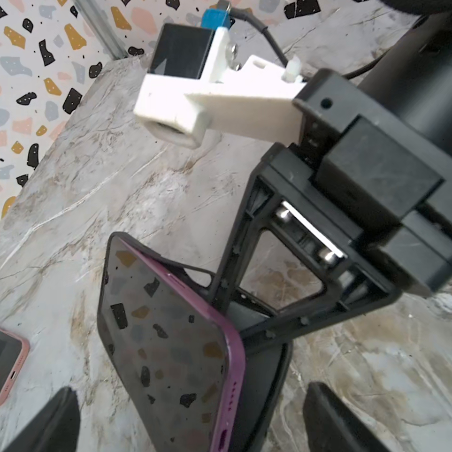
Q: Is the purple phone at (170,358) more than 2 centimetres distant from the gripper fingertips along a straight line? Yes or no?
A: yes
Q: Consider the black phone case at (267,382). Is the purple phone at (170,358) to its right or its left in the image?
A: left
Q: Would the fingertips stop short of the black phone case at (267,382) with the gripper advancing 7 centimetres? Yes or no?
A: no
